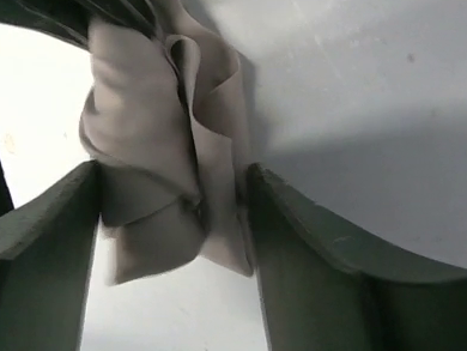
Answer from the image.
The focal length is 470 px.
Q: how far r the fingers from the cloth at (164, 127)
A: 0.018 m
